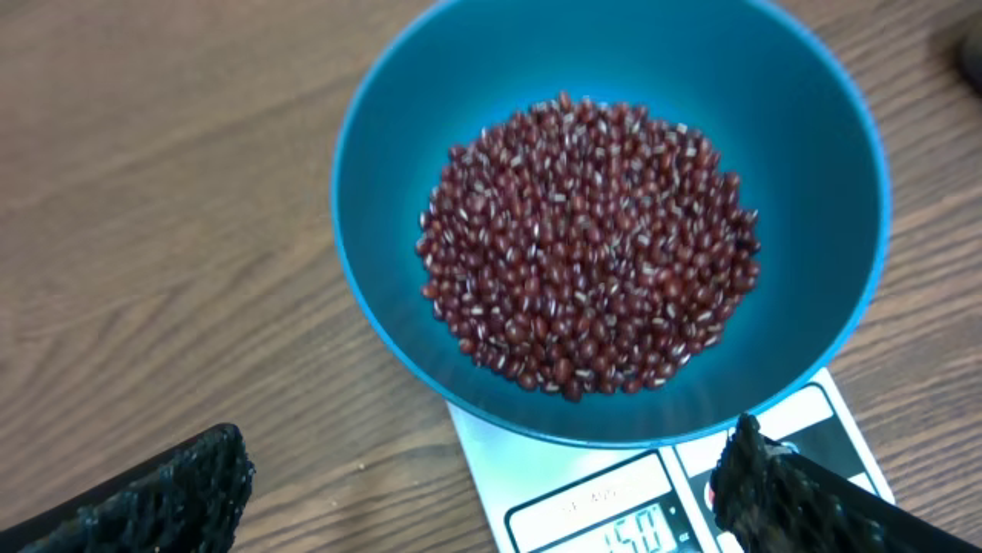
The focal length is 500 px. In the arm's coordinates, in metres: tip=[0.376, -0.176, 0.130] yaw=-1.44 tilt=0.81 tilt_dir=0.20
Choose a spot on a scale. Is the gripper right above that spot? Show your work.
Scale: at (574, 500)
Going straight down, the gripper lands at: (509, 458)
Error right in the image ≈ 0.026 m
Error up in the image ≈ -0.016 m
Image right, in the arm's axes = (cos(yaw), sin(yaw)) = (cos(-1.44), sin(-1.44)) = (0.130, -0.991)
Image up, in the arm's axes = (-sin(yaw), cos(yaw)) = (0.991, 0.130)
Move = error right · image right + error up · image up = 0.026 · (0.130, -0.991) + (-0.016) · (0.991, 0.130) = (-0.012, -0.028) m
New position = tip + move = (0.376, -0.176) + (-0.012, -0.028) = (0.364, -0.204) m
Length of the move = √((-0.012)² + (-0.028)²) = 0.030 m
Lined up (within 0.02 m)? 0.030 ≥ 0.02, so no
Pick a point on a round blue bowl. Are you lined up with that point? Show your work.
Round blue bowl: at (731, 71)
Going straight down, the gripper lands at: (509, 458)
Error right in the image ≈ 0.087 m
Error up in the image ≈ 0.138 m
Image right, in the arm's axes = (cos(yaw), sin(yaw)) = (cos(-1.44), sin(-1.44)) = (0.130, -0.991)
Image up, in the arm's axes = (-sin(yaw), cos(yaw)) = (0.991, 0.130)
Move = error right · image right + error up · image up = 0.087 · (0.130, -0.991) + 0.138 · (0.991, 0.130) = (0.148, -0.068) m
New position = tip + move = (0.376, -0.176) + (0.148, -0.068) = (0.524, -0.244) m
Length of the move = √(0.148² + (-0.068)²) = 0.163 m
Lined up (within 0.02 m)? 0.163 ≥ 0.02, so no
